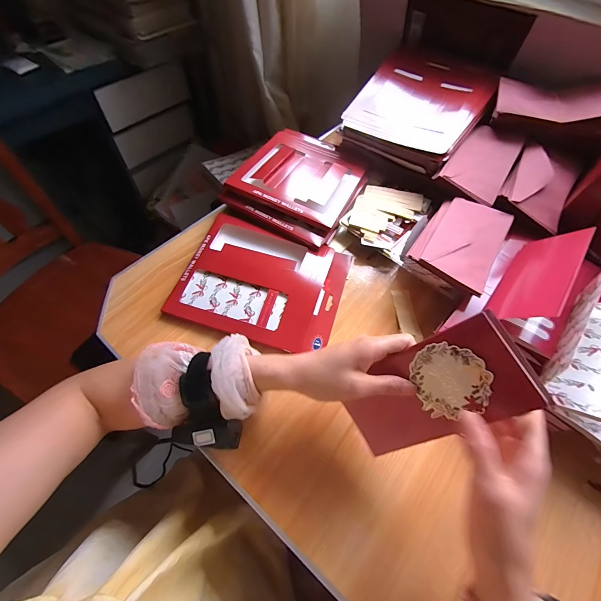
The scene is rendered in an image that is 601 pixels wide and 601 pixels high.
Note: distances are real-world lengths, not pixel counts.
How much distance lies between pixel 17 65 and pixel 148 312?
805 millimetres

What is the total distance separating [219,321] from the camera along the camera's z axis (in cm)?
42.9

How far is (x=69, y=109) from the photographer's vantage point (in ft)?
2.841

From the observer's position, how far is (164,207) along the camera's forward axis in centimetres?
118.3

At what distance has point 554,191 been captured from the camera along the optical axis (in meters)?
0.514

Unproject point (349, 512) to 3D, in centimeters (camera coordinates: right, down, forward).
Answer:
(5.4, 23.2, 33.9)

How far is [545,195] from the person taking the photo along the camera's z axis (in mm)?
506

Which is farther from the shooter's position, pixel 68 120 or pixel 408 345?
pixel 68 120

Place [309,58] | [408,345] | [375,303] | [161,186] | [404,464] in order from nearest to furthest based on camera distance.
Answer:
[408,345] < [404,464] < [375,303] < [309,58] < [161,186]

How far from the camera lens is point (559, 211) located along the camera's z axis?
0.503 m

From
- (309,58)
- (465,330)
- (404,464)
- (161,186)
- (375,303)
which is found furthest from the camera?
(161,186)

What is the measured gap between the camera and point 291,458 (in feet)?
1.173

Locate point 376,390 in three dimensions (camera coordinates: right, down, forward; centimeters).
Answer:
(7.3, 8.6, 29.7)

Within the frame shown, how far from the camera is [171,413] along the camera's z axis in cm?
32.6

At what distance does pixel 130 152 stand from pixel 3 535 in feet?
3.646

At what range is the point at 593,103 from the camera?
514 millimetres

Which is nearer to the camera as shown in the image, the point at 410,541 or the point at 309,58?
the point at 410,541

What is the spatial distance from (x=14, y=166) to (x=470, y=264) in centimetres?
114.0

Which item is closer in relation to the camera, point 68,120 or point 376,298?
point 376,298

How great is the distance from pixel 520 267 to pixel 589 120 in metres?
0.294

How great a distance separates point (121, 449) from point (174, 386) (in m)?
0.816

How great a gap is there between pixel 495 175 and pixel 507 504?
1.637ft

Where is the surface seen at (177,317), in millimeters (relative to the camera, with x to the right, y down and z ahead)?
(-173, 24, 436)
